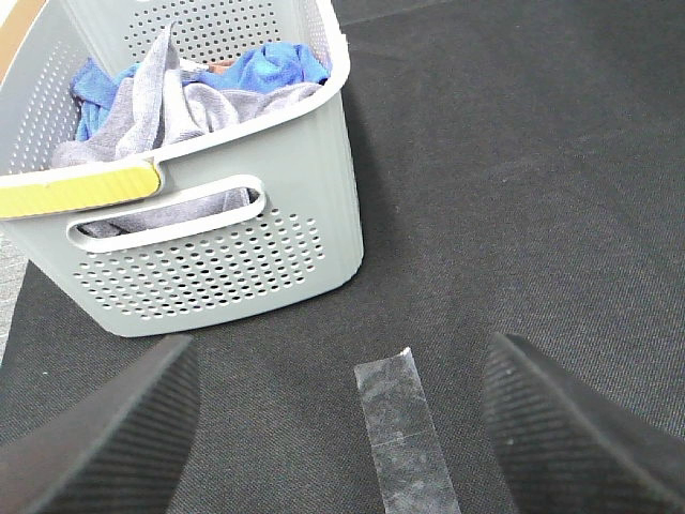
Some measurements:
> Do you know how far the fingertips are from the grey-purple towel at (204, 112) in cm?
36.7
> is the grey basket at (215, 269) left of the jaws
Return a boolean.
true
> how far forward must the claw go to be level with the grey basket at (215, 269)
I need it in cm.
23.9
